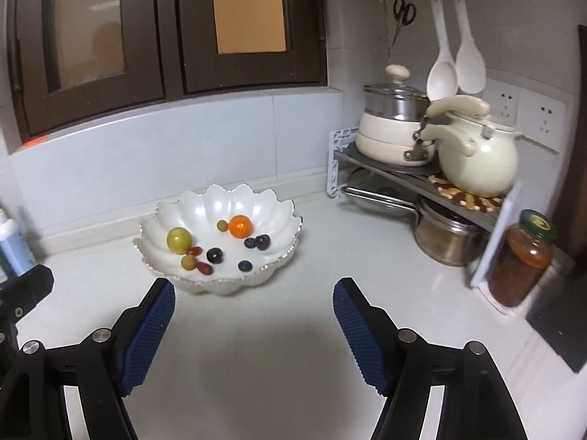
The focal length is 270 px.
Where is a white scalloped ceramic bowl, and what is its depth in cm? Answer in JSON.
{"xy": [193, 211], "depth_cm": 53.8}
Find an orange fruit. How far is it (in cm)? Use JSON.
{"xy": [239, 225], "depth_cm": 48.7}
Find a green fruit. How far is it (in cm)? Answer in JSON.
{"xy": [178, 241], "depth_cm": 45.0}
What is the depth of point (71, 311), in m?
0.35
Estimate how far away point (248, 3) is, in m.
0.48
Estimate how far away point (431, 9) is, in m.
0.30
